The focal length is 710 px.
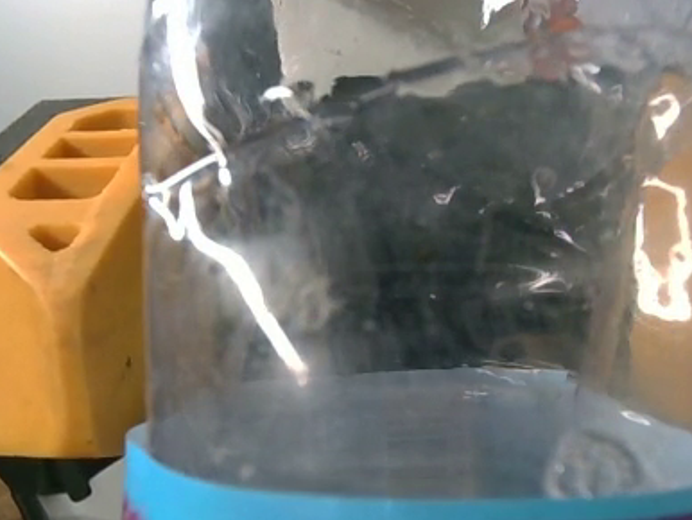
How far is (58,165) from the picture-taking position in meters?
0.090

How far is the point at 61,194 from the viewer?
0.292ft

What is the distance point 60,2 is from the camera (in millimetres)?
652

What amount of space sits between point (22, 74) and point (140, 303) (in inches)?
26.78

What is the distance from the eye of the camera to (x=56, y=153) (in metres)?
0.098

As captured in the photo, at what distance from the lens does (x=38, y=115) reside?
4.23 inches

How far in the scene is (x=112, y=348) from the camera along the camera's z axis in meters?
0.068

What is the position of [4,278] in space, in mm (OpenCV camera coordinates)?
(-31, 2, 67)

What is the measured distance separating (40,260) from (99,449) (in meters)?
0.018

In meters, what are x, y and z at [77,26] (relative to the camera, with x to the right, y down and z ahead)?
(-0.239, -0.209, 0.658)

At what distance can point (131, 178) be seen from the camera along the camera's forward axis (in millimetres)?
85

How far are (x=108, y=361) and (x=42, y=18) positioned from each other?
2.219ft

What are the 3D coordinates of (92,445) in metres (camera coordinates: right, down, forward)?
(-0.023, 0.017, 0.065)

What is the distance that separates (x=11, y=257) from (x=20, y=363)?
1.0cm

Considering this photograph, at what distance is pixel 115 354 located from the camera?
6.9cm

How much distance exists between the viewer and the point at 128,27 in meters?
0.659
